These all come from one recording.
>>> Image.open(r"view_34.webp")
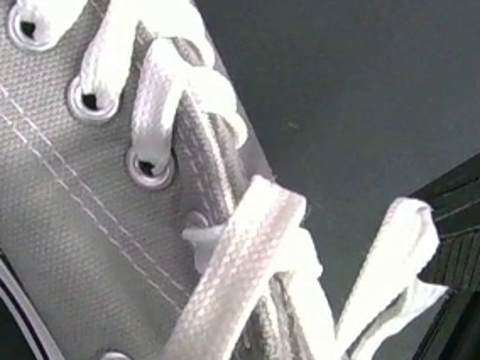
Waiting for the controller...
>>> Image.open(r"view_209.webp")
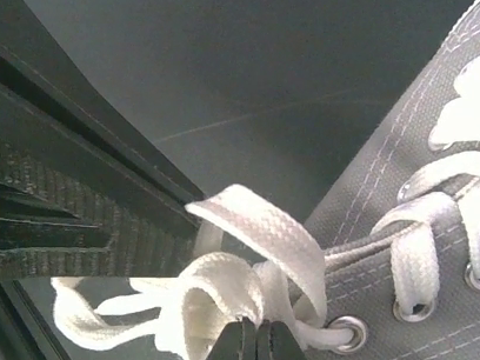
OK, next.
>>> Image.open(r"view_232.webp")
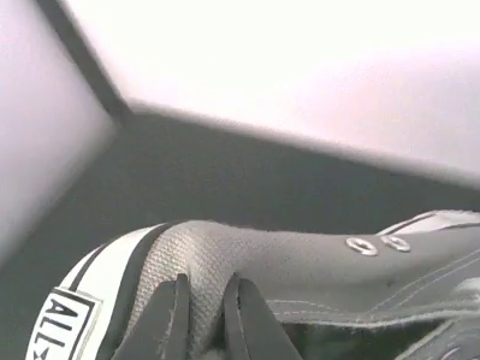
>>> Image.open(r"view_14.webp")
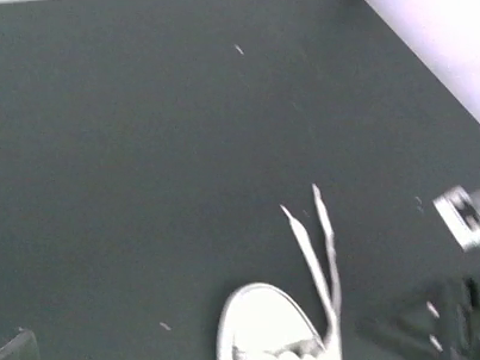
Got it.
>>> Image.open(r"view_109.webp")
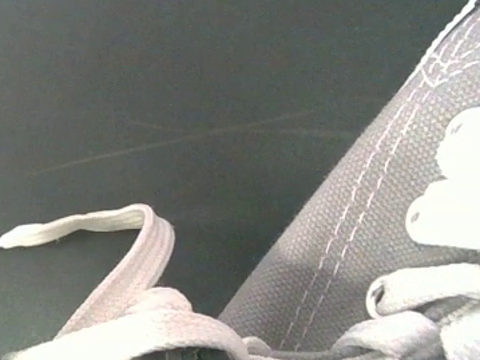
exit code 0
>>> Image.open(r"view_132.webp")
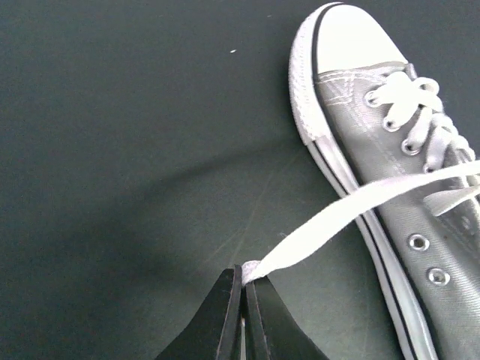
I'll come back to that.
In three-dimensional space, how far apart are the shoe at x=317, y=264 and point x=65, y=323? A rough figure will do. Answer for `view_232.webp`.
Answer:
6 centimetres
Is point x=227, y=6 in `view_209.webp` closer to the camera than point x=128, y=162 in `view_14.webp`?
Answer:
yes
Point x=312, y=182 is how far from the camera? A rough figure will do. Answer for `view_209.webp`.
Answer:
18 centimetres
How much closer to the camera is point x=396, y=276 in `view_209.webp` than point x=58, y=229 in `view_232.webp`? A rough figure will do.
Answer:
56 centimetres
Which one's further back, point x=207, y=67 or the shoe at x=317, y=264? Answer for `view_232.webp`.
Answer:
point x=207, y=67
